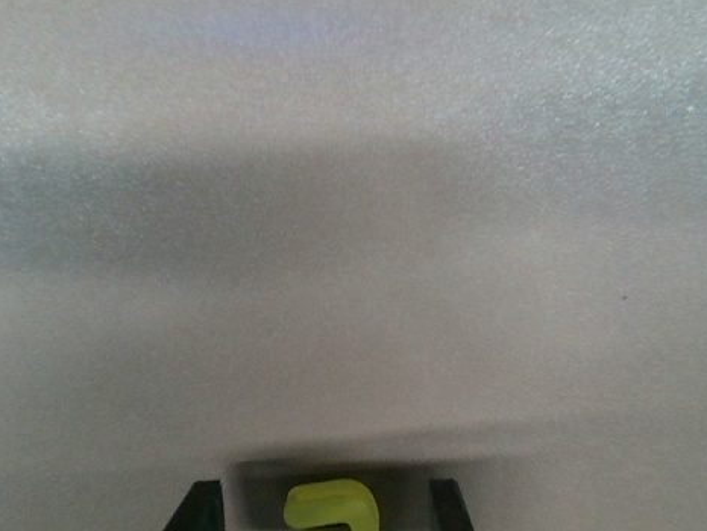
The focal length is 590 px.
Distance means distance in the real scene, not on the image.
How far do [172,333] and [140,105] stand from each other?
57 millimetres

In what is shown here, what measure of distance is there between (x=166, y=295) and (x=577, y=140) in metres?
0.11

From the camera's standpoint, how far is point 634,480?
155 millimetres

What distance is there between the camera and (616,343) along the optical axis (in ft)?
0.48

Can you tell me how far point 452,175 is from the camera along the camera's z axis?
142 mm

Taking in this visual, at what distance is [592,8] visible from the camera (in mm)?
133

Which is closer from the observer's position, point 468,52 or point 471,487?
point 468,52

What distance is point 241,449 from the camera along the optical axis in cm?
15.8

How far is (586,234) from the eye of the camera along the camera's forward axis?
14.3 cm

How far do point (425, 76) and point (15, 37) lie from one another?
0.10 metres

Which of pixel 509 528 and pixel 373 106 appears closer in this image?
pixel 373 106

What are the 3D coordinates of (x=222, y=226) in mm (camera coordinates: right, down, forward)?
(-32, -9, 146)

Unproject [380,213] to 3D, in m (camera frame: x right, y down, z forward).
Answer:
(0.007, -0.013, 0.144)

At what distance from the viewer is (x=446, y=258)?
0.478 feet

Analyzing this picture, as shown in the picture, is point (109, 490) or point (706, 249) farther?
point (109, 490)

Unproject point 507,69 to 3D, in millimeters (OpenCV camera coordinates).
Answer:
(36, -45, 136)

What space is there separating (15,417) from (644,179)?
175mm

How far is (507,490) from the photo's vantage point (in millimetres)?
157

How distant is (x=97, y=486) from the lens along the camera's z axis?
16.3 centimetres

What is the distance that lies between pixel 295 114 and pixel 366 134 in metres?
0.02

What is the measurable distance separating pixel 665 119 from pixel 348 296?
0.283ft
